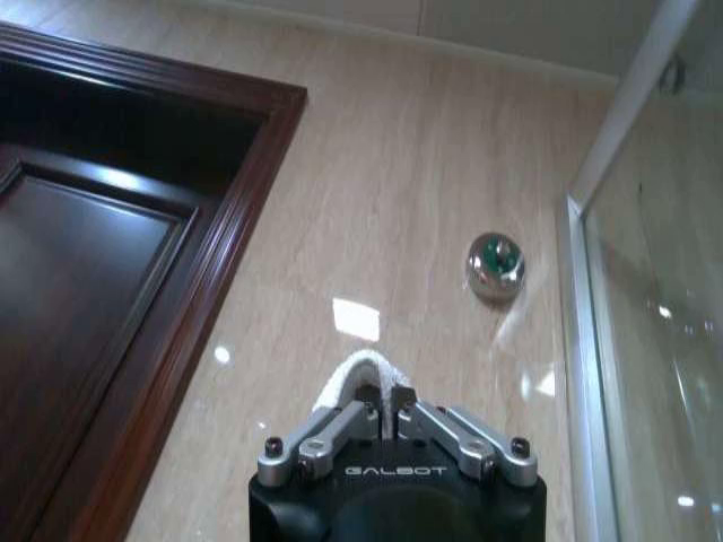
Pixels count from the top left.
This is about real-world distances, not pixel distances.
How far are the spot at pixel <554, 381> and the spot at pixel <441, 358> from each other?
The distance of the spot at pixel <554, 381> from the spot at pixel <441, 358> is about 6.1 in.
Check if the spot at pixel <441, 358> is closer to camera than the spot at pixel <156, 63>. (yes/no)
Yes.
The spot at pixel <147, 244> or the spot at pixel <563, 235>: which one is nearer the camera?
In the comparison between the spot at pixel <147, 244> and the spot at pixel <563, 235>, the closer to the camera is the spot at pixel <563, 235>.
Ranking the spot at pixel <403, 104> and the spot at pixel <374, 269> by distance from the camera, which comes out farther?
Of the spot at pixel <403, 104> and the spot at pixel <374, 269>, the one sitting further away is the spot at pixel <403, 104>.
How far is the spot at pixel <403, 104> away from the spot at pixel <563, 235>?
The spot at pixel <563, 235> lies at a distance from the spot at pixel <403, 104> of about 14.9 in.
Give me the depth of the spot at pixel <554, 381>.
The range from the camera to the spot at pixel <554, 381> is 19.9 in.
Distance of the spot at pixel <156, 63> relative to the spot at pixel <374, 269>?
A string stretched from the spot at pixel <374, 269> to the spot at pixel <156, 63> would measure 25.0 in.
